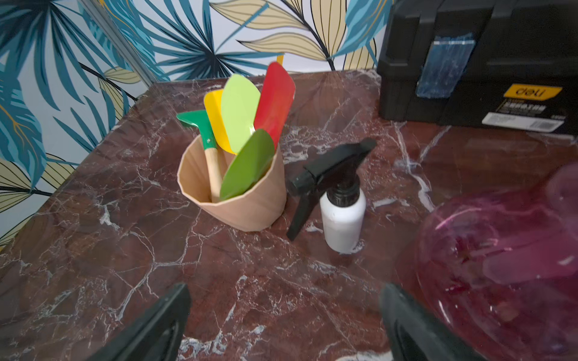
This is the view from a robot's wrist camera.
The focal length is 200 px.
### With x increasing toward the image's left edge, which of the pink round sprayer or the white spray bottle at (343,219) has the larger x?
the white spray bottle

### Assuming they are the same real size, which would fill more of this camera's frame, the pink round sprayer or the red spade at (275,96)?
the pink round sprayer

### Which way should the camera pan to bring the pink round sprayer to the centre of the view, right or left?
right

### If the gripper moved left, as seen from its wrist camera, would that carry it toward the white spray bottle at (343,219)?
no

### Is `depth(the pink round sprayer) - depth(the red spade at (275,96))` positive or negative?
negative

